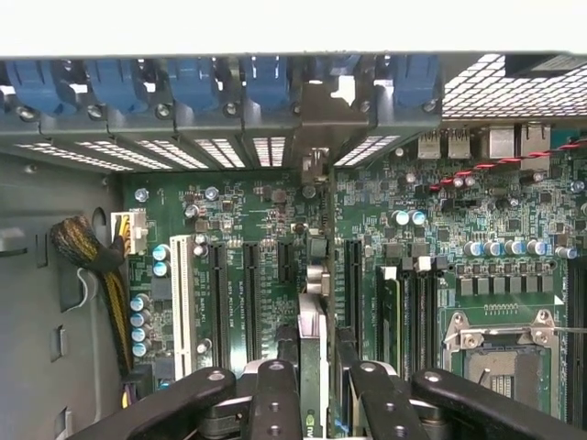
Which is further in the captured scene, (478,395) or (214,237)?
(214,237)

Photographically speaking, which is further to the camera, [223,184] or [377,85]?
[223,184]

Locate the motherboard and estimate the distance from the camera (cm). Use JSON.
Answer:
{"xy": [229, 211], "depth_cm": 21.8}

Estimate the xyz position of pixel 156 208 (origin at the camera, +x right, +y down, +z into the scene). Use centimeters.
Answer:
(-8.2, -1.0, 21.6)

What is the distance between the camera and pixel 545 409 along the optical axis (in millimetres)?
230

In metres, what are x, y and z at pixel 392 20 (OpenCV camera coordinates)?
(0.019, -0.039, 0.069)

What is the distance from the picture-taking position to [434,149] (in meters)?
0.205

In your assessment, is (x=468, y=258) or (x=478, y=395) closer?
(x=478, y=395)

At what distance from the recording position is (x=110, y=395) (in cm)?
20.4

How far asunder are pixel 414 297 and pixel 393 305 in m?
0.031

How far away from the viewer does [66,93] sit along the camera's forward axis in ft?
0.326

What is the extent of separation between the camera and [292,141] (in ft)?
0.446

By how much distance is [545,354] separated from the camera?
0.228 m

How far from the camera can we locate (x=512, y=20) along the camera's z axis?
70mm

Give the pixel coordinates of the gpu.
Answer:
[312, 340]

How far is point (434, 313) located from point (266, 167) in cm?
13.5

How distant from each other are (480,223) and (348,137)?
13.7 centimetres

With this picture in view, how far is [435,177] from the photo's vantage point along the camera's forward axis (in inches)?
8.73

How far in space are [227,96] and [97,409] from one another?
0.182 metres
